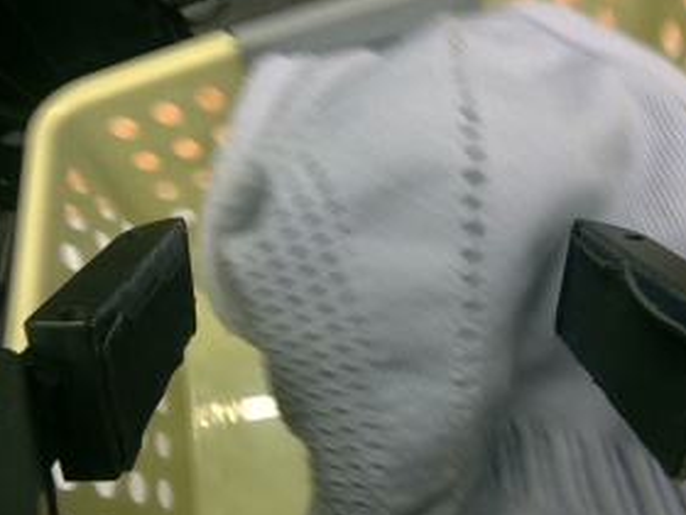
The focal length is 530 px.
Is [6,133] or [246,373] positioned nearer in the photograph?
[246,373]

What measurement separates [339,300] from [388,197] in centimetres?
2.3

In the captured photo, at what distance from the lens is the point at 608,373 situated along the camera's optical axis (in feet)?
0.283

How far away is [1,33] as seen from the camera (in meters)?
1.128

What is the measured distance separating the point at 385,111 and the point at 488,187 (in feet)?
0.084

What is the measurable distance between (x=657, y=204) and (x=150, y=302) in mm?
97

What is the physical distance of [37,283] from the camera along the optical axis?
133mm

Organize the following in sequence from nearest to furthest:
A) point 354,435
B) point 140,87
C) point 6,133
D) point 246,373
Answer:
1. point 354,435
2. point 140,87
3. point 246,373
4. point 6,133

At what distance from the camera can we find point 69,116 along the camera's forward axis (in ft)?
0.548

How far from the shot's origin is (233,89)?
0.176m

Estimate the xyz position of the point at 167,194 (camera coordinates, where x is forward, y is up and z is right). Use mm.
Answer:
(202, 24, -67)

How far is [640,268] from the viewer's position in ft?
0.263

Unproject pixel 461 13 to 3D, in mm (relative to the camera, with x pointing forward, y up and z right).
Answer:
(170, 77, 38)

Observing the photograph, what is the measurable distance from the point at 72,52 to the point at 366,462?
142.6 cm

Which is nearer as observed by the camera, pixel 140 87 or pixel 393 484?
pixel 393 484

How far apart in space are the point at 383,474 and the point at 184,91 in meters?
0.137

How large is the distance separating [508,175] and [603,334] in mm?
34

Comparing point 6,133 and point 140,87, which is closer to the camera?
point 140,87

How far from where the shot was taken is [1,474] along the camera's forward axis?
0.050 meters

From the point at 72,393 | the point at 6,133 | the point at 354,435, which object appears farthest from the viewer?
the point at 6,133

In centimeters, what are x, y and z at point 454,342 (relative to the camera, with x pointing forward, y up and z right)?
(9.9, -1.6, 2.1)

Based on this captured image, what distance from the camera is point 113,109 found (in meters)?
0.171

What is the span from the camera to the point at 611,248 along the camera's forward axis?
0.087m
